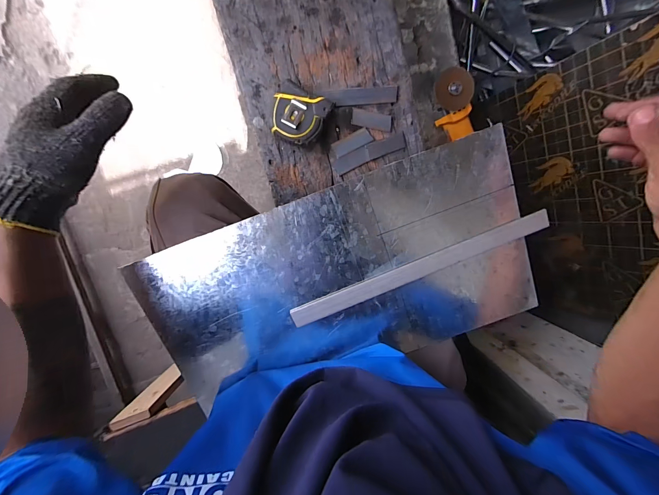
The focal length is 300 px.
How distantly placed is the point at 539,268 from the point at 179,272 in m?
0.83

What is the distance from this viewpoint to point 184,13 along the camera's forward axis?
0.78 m

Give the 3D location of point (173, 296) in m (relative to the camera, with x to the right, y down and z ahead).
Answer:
(-0.201, 0.064, 0.389)

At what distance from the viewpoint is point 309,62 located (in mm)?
439

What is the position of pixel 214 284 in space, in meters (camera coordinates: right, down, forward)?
(-0.149, 0.048, 0.389)

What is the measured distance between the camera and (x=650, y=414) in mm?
288

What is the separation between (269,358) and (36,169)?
1.067 ft

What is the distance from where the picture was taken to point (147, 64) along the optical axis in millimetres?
801

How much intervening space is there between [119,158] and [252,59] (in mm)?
600

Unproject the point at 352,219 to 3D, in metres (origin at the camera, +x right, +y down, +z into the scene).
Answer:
(0.029, -0.035, 0.381)

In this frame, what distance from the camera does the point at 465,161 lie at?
0.37 metres

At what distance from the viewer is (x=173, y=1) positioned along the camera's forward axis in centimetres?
77.9

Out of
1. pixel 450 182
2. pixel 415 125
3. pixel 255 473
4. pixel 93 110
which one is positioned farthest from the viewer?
pixel 415 125

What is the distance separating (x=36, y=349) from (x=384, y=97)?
1.625ft

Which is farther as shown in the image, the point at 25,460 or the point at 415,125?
the point at 415,125

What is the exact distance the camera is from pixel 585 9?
1.00 m

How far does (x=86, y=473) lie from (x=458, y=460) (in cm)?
28.4

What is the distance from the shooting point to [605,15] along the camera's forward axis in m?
0.95

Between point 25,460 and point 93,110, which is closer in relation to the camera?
point 25,460

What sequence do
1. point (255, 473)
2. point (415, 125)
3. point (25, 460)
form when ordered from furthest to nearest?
point (415, 125)
point (25, 460)
point (255, 473)

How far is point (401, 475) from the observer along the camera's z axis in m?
0.18

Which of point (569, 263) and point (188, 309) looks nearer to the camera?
point (188, 309)

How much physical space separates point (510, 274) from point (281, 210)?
12.76 inches
